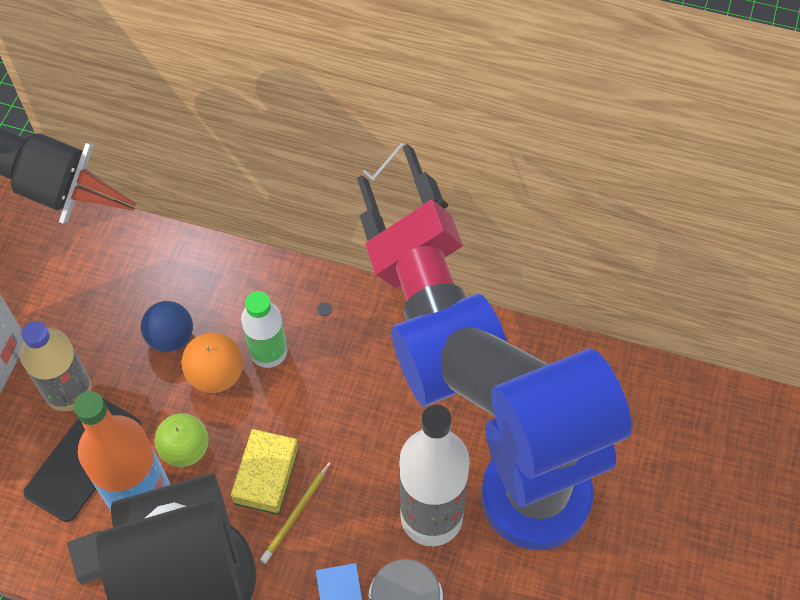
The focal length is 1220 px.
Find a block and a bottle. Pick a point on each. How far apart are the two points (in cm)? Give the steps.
Block: pixel (85, 557), depth ~ 143.9 cm
Bottle: pixel (53, 365), depth ~ 145.7 cm
Difference in the image plane ~ 23.0 cm
Depth difference = 145.7 - 143.9 = 1.8 cm
Distance = sqrt(difference in the image plane**2 + depth difference**2) = sqrt(23.0**2 + 1.8**2) = 23.1 cm
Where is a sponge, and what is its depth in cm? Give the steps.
Position in the image: (265, 471)
Edge pixels: (254, 508), (276, 434)
Apparent span = sqrt((276 - 254)**2 + (508 - 434)**2) = 77 px
True span ~ 9.4 cm
Depth = focal length * true span / apparent span = 1220 * 9.4 / 77 = 148.9 cm
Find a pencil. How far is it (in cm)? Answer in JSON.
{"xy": [293, 515], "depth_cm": 148.0}
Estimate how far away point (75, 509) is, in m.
1.485
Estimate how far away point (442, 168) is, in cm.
182.8
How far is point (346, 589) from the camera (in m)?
1.396
